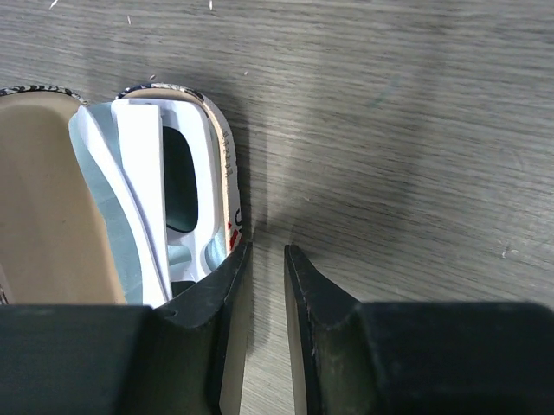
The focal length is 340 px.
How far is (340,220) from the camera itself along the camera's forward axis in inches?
5.33

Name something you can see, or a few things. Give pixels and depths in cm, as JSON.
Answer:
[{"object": "sunglasses", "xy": [143, 173], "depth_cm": 12.3}]

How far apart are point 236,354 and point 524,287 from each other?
98 mm

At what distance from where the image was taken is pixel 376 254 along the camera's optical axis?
5.27 inches

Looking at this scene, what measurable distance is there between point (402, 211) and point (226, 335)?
0.078 meters

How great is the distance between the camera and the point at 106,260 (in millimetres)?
156

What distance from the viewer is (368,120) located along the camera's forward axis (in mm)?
117

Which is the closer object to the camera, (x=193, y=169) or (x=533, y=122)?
(x=533, y=122)

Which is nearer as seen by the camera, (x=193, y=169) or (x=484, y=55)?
(x=484, y=55)

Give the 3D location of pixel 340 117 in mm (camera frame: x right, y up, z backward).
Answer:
(24, 34, -121)

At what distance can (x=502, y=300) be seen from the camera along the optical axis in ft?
0.389

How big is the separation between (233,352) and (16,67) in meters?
0.204

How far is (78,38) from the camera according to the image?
162 millimetres

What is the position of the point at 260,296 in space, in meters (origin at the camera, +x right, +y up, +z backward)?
(-0.006, -0.043, -0.170)

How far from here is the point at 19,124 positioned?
0.117 metres

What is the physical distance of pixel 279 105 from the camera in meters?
0.129

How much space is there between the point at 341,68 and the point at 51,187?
0.117 metres

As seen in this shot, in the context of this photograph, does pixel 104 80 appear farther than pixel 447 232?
Yes
